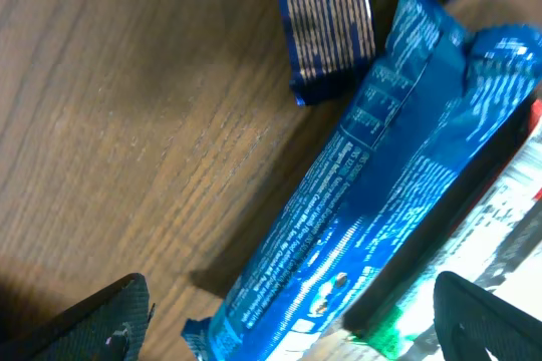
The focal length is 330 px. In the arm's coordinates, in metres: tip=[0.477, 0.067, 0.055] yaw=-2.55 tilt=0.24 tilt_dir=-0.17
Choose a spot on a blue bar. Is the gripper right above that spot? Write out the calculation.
Blue bar: pixel (389, 201)
Where the gripper would land: (299, 252)
Error right in the image: about 0.031 m
Error up in the image: about 0.023 m
Image right, in the arm's axes = (cos(yaw), sin(yaw)) = (cos(-2.55), sin(-2.55)) = (-0.830, -0.558)
Image up, in the arm's axes = (-sin(yaw), cos(yaw)) = (0.558, -0.830)
Move = error right * image right + error up * image up = 0.031 * (-0.830, -0.558) + 0.023 * (0.558, -0.830) = (-0.013, -0.036) m
New position = tip + move = (0.477, 0.067) + (-0.013, -0.036) = (0.464, 0.031) m
Length of the move = sqrt((-0.013)^2 + (-0.036)^2) = 0.038 m
Lined up (within 0.02 m)? 0.038 >= 0.02, so no
